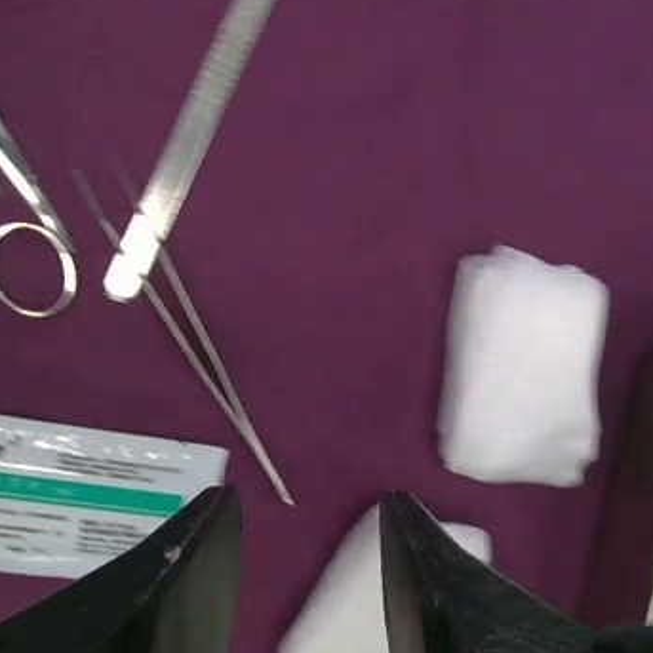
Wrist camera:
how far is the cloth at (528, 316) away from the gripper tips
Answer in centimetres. 11.9 centimeters
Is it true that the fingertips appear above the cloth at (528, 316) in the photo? No
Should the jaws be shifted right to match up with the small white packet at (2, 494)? No
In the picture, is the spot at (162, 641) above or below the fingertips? Below
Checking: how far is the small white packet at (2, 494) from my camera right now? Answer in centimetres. 22.5 centimeters
